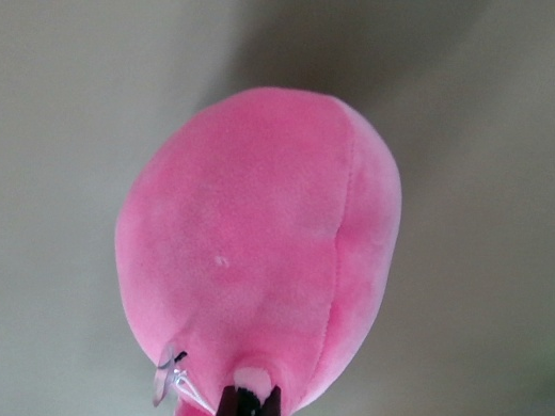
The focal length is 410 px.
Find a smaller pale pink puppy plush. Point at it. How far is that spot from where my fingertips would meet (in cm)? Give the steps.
Where the fingertips would meet: pixel (251, 408), depth ≈ 16.4 cm
Smaller pale pink puppy plush: pixel (256, 234), depth ≈ 16.9 cm
Ahead = object depth - fingertip depth = 16.9 - 16.4 = 0.5 cm
Right of the fingertips ≈ 0.2 cm
Down from the fingertips ≈ -6.9 cm
Distance = sqrt(ahead^2 + right^2 + down^2) = sqrt(0.5^2 + 0.2^2 + (-6.9)^2) = 6.9 cm
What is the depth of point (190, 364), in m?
0.161
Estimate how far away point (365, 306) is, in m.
0.178
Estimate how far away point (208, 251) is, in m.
0.168
